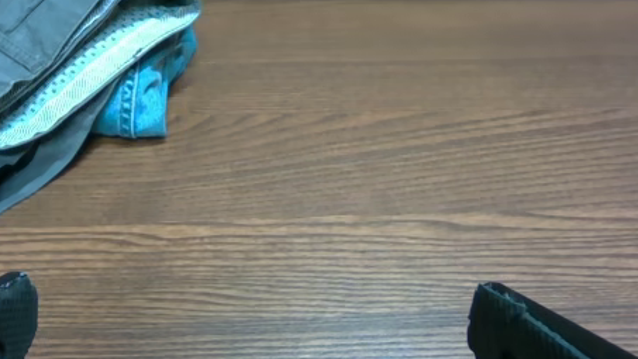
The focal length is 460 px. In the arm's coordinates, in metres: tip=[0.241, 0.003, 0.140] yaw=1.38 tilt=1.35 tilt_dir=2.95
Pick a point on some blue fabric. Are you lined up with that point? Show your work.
Blue fabric: at (134, 114)
Spot straight below the gripper: below the picture
Offset right in the picture ≈ -0.094 m
Offset up in the picture ≈ 0.240 m
Picture right, in the arm's axes = (cos(yaw), sin(yaw)) = (cos(1.38), sin(1.38)) = (0.190, 0.982)
Picture up, in the arm's axes = (-sin(yaw), cos(yaw)) = (-0.982, 0.190)
Move = offset right × picture right + offset up × picture up = -0.094 × (0.190, 0.982) + 0.240 × (-0.982, 0.190) = (-0.254, -0.047) m
New position = tip + move = (0.241, 0.003) + (-0.254, -0.047) = (-0.013, -0.044) m
Length of the move = √((-0.254)² + (-0.047)²) = 0.258 m
Lined up (within 0.02 m)? 0.258 ≥ 0.02, so no
